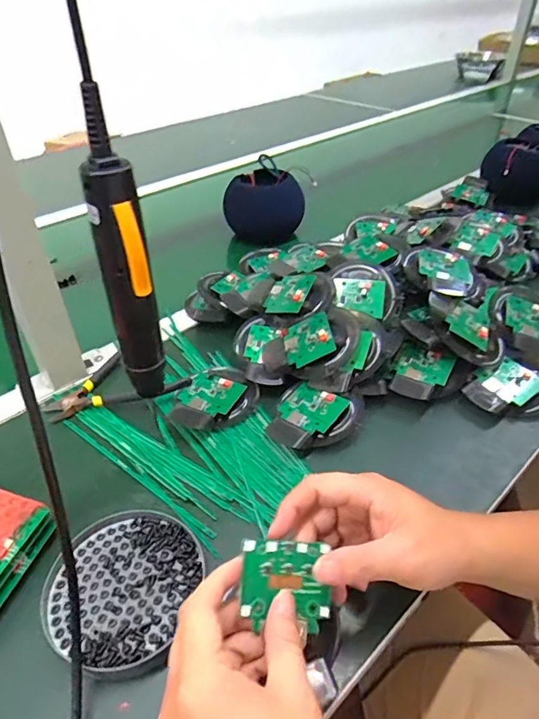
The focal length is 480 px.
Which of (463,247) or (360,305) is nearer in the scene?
(360,305)

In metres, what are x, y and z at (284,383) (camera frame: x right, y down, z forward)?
(0.016, 0.026, 0.518)

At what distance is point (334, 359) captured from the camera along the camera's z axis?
496 mm

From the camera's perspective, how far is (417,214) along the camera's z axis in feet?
2.693

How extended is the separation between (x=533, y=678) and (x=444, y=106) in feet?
6.213

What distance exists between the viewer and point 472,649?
510 mm

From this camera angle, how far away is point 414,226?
684 millimetres

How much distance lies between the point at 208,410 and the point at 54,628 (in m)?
0.223

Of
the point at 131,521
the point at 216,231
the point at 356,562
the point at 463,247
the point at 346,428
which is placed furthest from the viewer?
the point at 216,231

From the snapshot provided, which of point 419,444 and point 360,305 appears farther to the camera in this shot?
point 360,305

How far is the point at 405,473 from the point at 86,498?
29.1cm

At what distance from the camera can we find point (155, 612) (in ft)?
1.118

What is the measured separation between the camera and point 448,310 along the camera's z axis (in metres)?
0.537

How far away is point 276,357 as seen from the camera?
1.731 ft

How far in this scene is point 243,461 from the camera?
17.98 inches

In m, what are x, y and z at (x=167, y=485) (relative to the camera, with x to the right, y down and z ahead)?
(-0.092, 0.115, 0.436)

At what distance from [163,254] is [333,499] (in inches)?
25.20

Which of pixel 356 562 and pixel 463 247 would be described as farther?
pixel 463 247

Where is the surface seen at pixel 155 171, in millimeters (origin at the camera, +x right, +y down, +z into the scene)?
(-447, -738, 1885)

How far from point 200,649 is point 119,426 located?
288 millimetres

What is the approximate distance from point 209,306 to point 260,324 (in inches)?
3.59

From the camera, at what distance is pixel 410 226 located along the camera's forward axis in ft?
2.298

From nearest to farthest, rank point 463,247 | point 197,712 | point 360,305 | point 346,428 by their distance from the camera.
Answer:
point 197,712 < point 346,428 < point 360,305 < point 463,247
